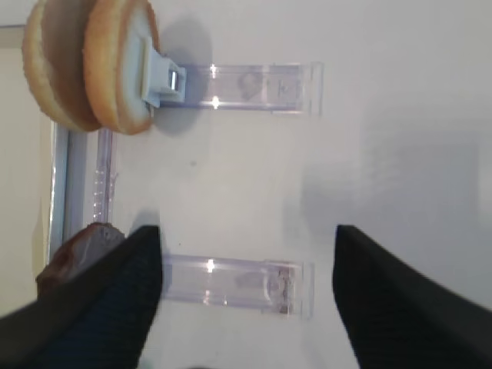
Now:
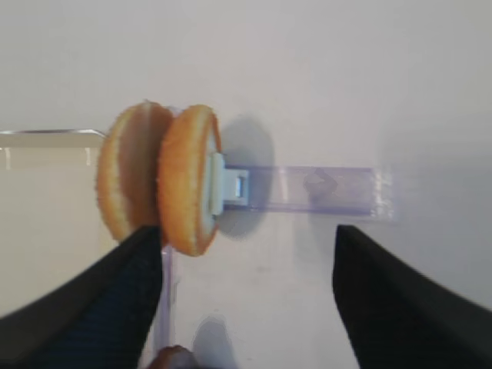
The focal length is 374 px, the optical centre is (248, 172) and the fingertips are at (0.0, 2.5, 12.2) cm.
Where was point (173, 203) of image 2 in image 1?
[94, 68]
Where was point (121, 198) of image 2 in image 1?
[44, 62]
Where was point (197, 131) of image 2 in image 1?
[122, 2]
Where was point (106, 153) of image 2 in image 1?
[32, 20]
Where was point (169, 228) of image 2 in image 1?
[91, 96]
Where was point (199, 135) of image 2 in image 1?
[122, 4]
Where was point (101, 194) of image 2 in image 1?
[26, 59]
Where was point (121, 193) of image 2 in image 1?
[44, 57]
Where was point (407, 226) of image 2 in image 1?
[329, 120]
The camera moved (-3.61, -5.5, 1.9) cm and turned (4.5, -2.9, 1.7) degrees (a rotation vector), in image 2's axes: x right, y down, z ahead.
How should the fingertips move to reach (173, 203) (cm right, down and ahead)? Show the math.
Same point in image 1: (94, 68)
Lens distortion: small
Corrected for the turn = (94, 68) rotated by (-4.5, 2.9, -1.7) degrees = (116, 105)
Parallax in y = 105 - 203 = -98 px
Pixels from centre = 105 - 172 = -67 px
Depth = (focal length × move down - pixels from centre × move ahead) / parallax = (374 × (-5.5) - (-67) × 1.9) / (-98) = (-2057 - (-127.3)) / (-98) = -1929.7 / (-98) = 19.7 cm
Right of the camera = (x - centre x) × depth / focal length = (173 - 248) × 19.7 / 374 = -4.0 cm
Down from the camera = (y - centre y) × depth / focal length = (203 - 172) × 19.7 / 374 = 1.6 cm
From the fingertips = (right, down, depth) - fingertips = (-4.0, 1.6, 19.7) - (0.0, 2.5, 12.2) = (-4.0, -0.9, 7.5) cm
Would the fingertips close on that exact spot? no
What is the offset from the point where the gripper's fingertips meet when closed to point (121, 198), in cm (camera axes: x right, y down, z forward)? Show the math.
Same point in image 1: (44, 62)
Lens distortion: small
Corrected for the turn = (44, 62) rotated by (-4.5, 2.9, -1.7) degrees = (69, 101)
Parallax in y = 101 - 198 = -97 px
Pixels from centre = 101 - 172 = -71 px
Depth = (focal length × move down - pixels from centre × move ahead) / parallax = (374 × (-5.5) - (-71) × 1.9) / (-97) = (-2057 - (-134.9)) / (-97) = -1922.1 / (-97) = 19.8 cm
Right of the camera = (x - centre x) × depth / focal length = (121 - 248) × 19.8 / 374 = -6.7 cm
Down from the camera = (y - centre y) × depth / focal length = (198 - 172) × 19.8 / 374 = 1.4 cm
From the fingertips = (right, down, depth) - fingertips = (-6.7, 1.4, 19.8) - (0.0, 2.5, 12.2) = (-6.7, -1.1, 7.6) cm
Would the fingertips close on that exact spot? no
